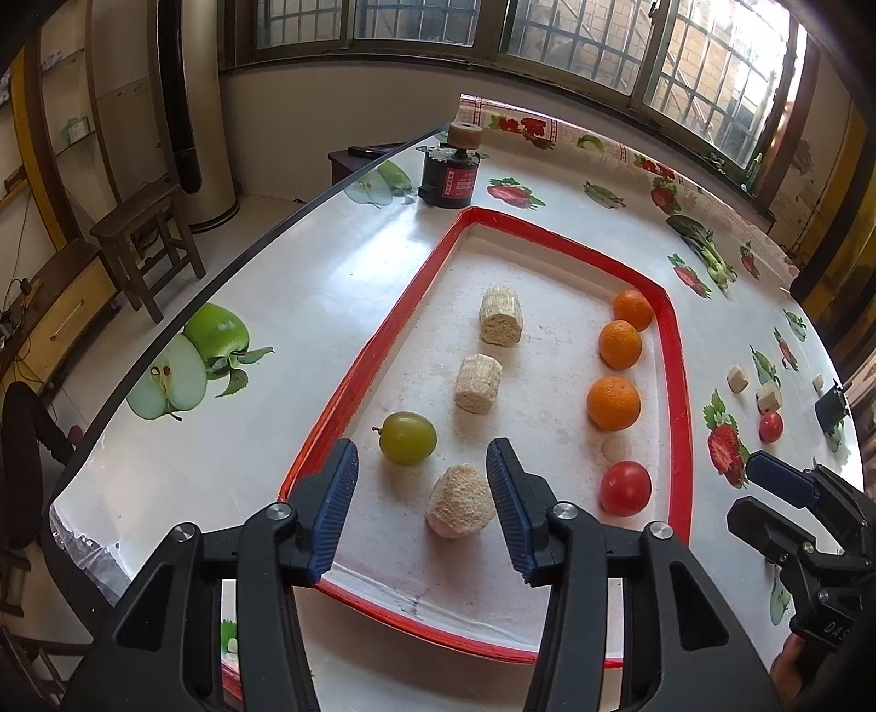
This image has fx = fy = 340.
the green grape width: 0.03m
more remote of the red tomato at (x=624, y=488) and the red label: the red label
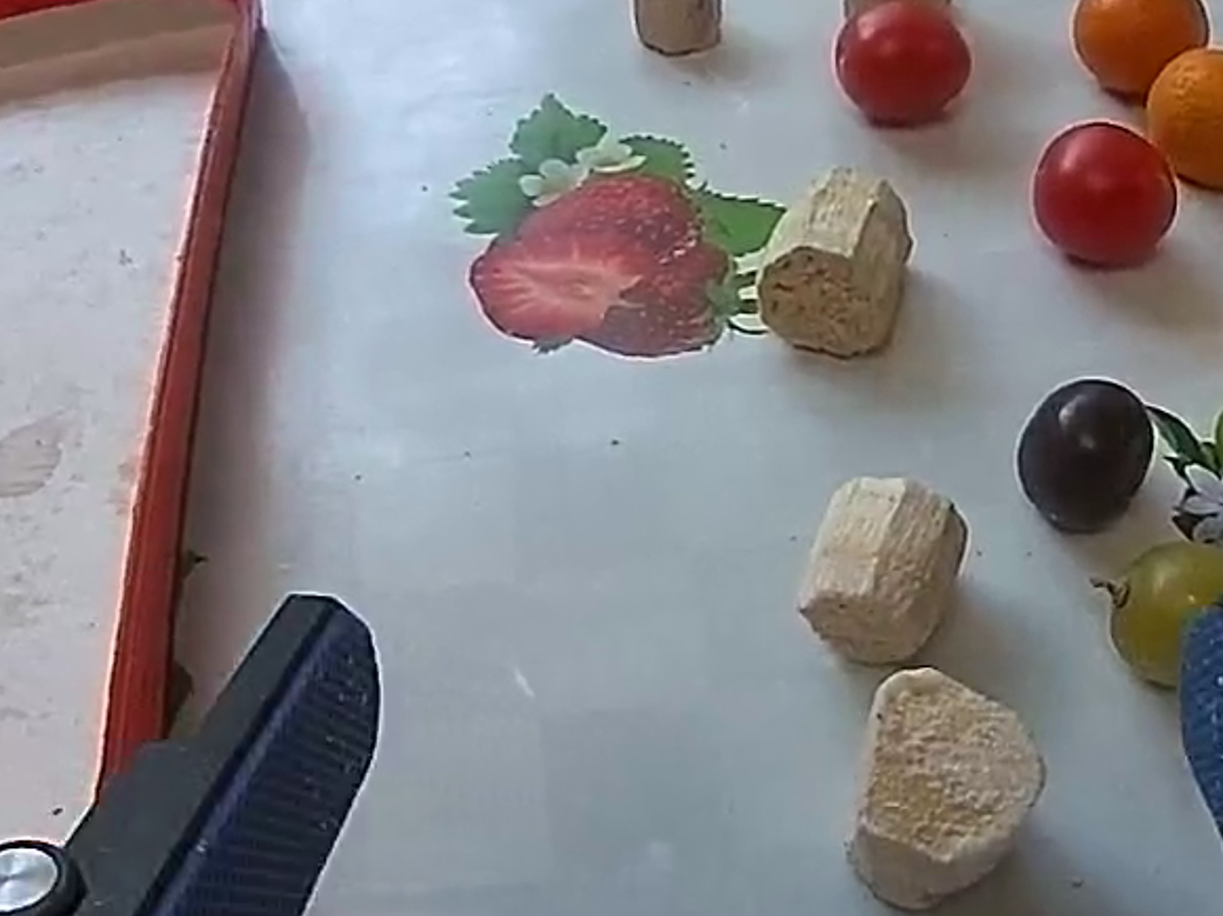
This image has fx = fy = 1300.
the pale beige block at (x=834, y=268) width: 0.03m
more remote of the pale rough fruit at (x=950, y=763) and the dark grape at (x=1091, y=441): the dark grape
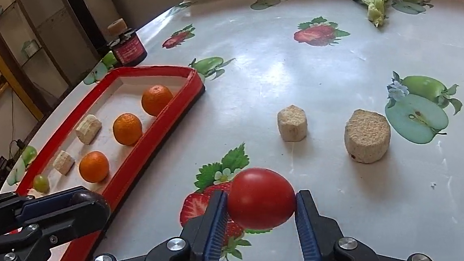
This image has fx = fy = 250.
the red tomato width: 0.03m
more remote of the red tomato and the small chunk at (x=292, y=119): the small chunk
